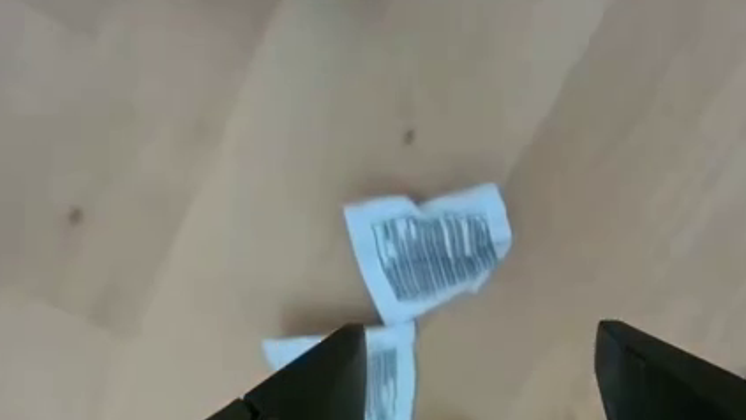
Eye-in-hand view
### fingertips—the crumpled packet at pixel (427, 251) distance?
9.2 cm

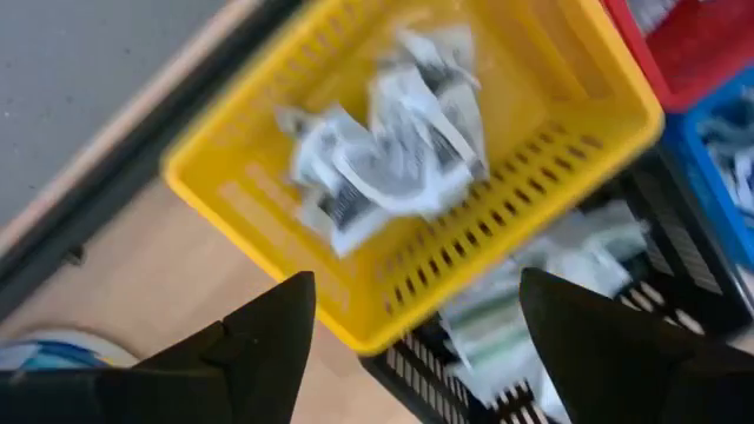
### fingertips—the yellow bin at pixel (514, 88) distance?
11.9 cm

